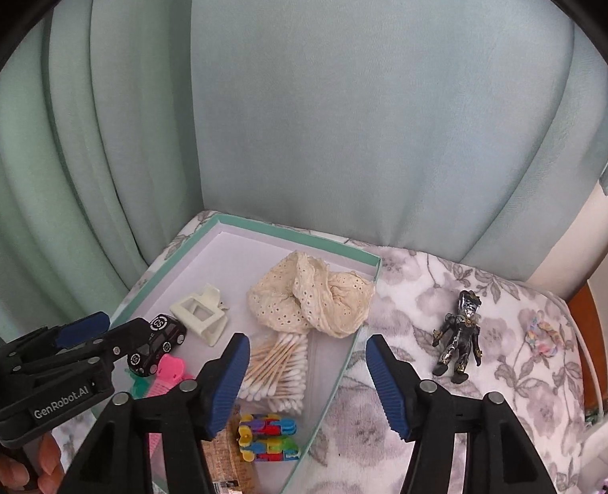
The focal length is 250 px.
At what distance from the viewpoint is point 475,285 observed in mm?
251

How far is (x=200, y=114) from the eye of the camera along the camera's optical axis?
0.24 m

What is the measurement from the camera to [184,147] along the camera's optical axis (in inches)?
11.89

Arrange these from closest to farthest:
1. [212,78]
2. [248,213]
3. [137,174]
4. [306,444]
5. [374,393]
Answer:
[306,444] < [374,393] < [212,78] < [137,174] < [248,213]

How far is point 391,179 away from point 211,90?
0.716 ft

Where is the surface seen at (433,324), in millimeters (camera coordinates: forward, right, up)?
(219, 134, -77)

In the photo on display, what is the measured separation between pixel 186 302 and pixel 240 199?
0.17 m

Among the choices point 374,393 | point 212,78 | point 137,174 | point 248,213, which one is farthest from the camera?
point 248,213

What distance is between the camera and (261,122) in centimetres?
23.6

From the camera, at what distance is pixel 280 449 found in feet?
0.40

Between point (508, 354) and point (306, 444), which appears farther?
point (508, 354)

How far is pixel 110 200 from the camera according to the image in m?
0.21

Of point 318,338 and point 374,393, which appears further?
point 318,338

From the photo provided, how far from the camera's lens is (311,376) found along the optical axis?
0.615 ft

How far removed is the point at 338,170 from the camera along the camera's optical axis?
256 mm

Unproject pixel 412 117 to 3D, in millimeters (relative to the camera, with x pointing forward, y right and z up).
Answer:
(188, 98, 121)

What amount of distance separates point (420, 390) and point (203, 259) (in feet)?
0.96

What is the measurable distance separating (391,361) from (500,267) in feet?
0.94

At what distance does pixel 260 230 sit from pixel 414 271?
0.645ft

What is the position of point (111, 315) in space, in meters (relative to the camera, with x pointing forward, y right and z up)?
(0.237, -0.250, -0.080)

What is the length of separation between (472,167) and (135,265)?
0.41 m

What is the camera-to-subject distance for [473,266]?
271 mm

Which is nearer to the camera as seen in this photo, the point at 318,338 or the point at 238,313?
the point at 318,338
